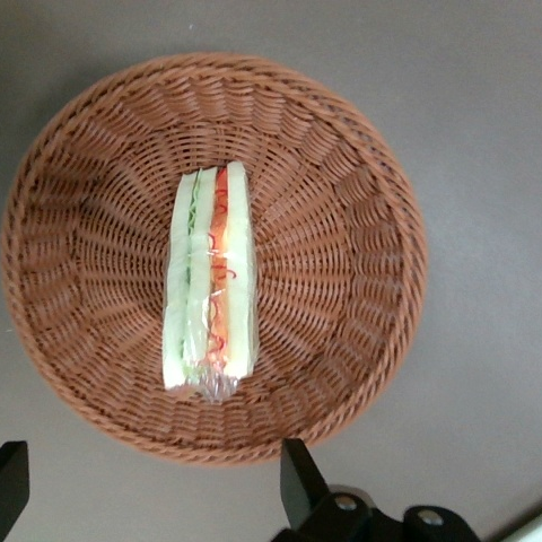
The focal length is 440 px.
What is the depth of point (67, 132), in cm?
27.5
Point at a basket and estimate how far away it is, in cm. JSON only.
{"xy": [335, 215], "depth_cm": 32.2}
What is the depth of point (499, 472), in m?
0.371
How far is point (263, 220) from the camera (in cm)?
32.9
